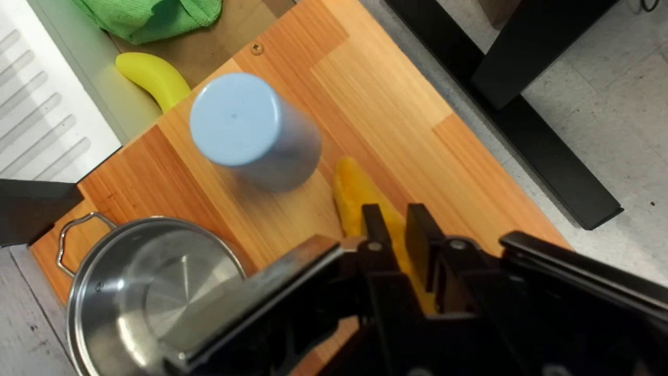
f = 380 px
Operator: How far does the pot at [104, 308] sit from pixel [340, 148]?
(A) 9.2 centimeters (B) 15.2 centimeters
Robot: (B) 15.2 centimeters
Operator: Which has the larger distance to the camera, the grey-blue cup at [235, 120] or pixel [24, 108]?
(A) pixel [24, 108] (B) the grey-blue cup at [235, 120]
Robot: (A) pixel [24, 108]
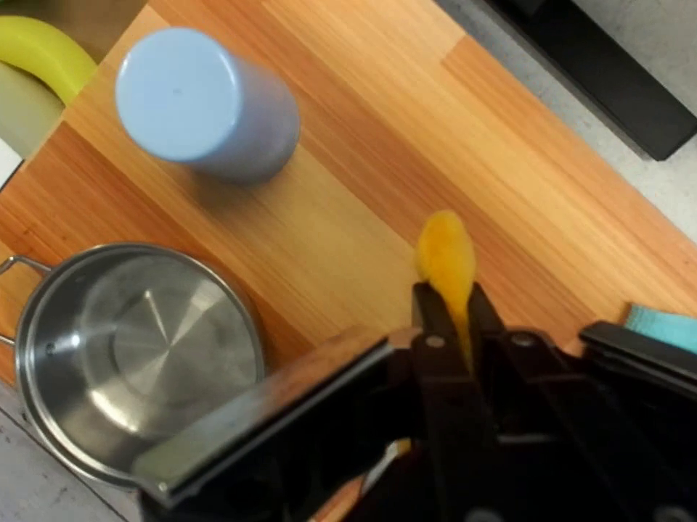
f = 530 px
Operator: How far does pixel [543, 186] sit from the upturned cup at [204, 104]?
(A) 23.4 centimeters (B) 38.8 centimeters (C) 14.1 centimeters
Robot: (C) 14.1 centimeters
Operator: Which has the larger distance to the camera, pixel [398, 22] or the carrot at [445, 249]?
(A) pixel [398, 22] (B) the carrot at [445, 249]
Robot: (A) pixel [398, 22]
